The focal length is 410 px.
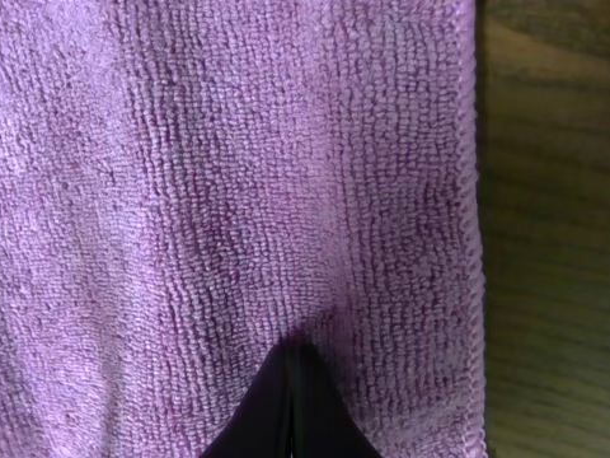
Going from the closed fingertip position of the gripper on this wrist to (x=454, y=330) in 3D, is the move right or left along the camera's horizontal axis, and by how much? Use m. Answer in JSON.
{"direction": "right", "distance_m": 0.034}

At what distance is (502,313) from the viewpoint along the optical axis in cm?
8.5

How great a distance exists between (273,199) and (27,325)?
0.071 metres

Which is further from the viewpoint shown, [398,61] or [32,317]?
[32,317]

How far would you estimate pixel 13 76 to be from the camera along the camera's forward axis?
0.086 m

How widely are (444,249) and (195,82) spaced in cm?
5.9

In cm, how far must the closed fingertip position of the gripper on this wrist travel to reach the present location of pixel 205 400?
2.0

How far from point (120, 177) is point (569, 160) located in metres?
0.090

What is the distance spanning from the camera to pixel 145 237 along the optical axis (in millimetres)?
88

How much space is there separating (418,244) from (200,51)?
57 millimetres

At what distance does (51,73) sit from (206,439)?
0.295 ft

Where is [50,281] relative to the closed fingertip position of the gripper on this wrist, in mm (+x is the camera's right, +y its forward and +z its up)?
(-58, 2, 22)

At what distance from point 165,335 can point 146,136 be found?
0.144 ft

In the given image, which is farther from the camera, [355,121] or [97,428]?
[97,428]

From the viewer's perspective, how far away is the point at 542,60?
0.248 feet

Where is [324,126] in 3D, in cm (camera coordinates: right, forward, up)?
(0.4, 7.9, 2.0)

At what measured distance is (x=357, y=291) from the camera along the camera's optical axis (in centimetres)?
8.5

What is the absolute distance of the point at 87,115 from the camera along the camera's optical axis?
0.085 m

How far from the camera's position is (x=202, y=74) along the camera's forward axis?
0.080 meters

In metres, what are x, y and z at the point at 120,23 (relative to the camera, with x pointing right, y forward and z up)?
(-0.037, 0.080, 0.041)

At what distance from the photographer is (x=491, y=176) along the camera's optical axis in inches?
3.14

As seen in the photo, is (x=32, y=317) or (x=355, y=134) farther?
(x=32, y=317)

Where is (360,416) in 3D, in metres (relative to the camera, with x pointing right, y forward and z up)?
(0.012, 0.091, -0.041)

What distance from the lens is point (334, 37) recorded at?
7.5cm
